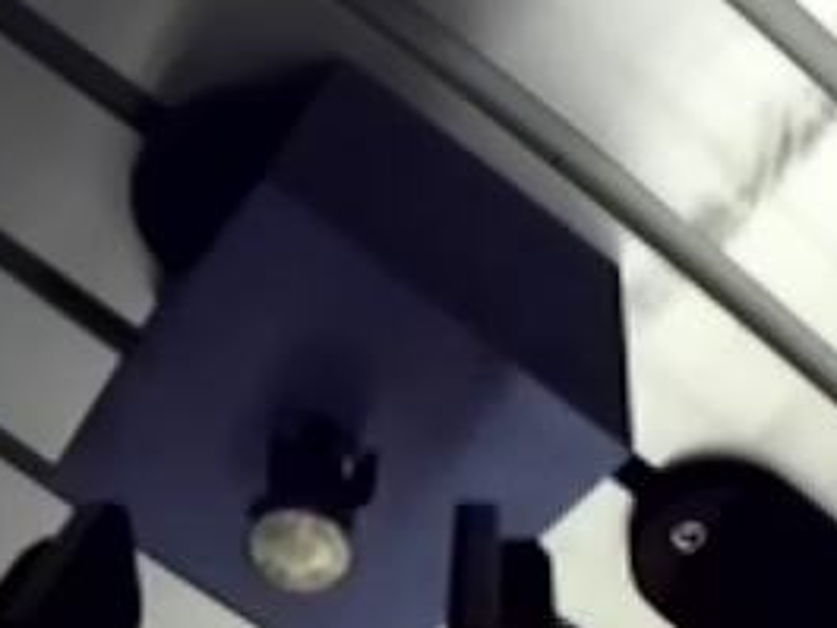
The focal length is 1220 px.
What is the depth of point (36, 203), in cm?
25.5
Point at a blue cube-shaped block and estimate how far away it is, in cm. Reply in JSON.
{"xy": [390, 301], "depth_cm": 18.6}
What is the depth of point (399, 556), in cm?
21.2
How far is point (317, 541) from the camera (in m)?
0.185
